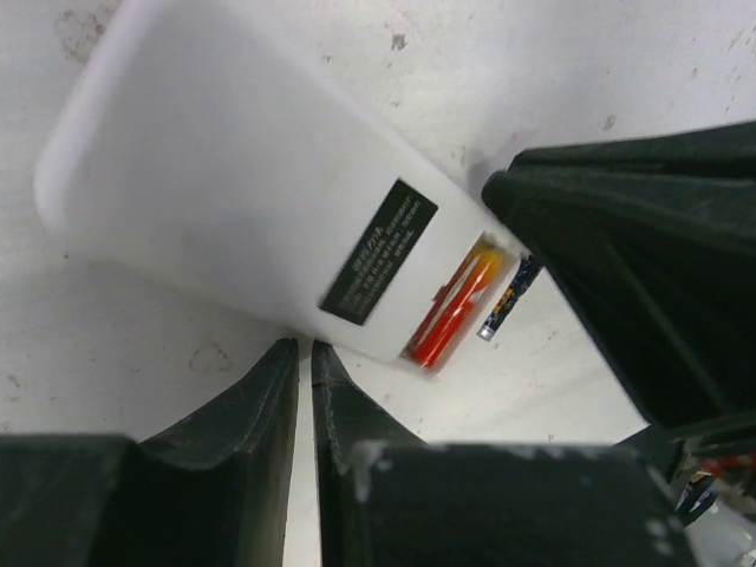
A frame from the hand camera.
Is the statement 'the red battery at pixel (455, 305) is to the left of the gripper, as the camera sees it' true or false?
False
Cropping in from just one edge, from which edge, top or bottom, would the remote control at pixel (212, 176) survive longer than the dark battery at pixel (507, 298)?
Bottom
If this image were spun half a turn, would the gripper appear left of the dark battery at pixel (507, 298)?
No
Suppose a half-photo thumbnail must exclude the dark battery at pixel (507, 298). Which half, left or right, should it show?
Left
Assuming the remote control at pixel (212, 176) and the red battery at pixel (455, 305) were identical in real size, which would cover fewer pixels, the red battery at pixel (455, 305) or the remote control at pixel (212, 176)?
The red battery
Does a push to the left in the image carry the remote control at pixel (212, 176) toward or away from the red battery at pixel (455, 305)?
Away from
